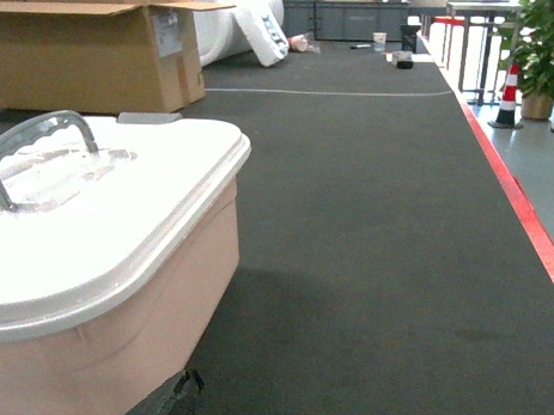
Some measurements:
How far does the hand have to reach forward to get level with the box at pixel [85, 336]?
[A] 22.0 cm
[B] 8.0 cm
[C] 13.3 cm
[C]
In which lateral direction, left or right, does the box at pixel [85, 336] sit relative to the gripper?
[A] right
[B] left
[B]
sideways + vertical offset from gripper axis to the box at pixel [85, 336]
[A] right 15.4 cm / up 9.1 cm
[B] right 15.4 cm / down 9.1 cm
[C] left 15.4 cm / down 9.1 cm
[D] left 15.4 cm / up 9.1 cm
[C]
